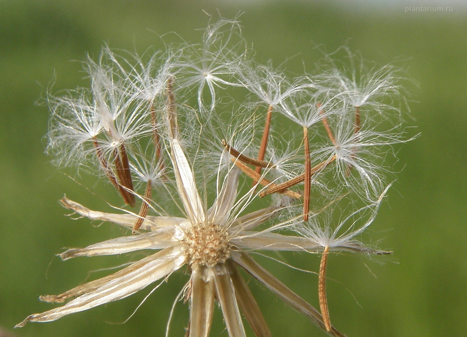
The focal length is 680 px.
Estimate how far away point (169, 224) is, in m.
0.05
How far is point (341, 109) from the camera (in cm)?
5.4
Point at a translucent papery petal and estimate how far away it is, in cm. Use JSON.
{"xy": [113, 285], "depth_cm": 5.1}
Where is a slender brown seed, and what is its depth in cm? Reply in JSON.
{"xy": [307, 175], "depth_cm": 5.0}
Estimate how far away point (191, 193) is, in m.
0.05
